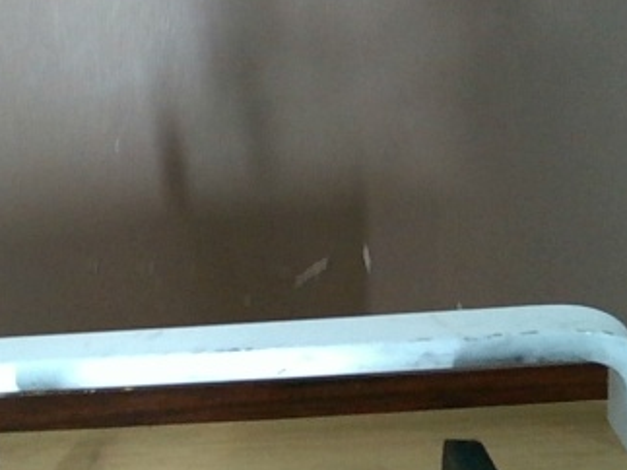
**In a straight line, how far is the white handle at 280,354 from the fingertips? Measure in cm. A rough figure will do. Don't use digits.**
three centimetres

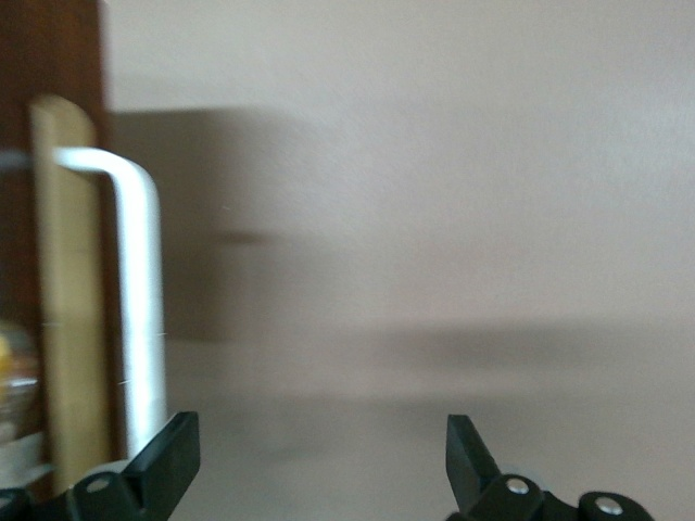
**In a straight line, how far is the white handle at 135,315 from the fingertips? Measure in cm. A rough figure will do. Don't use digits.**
nine centimetres

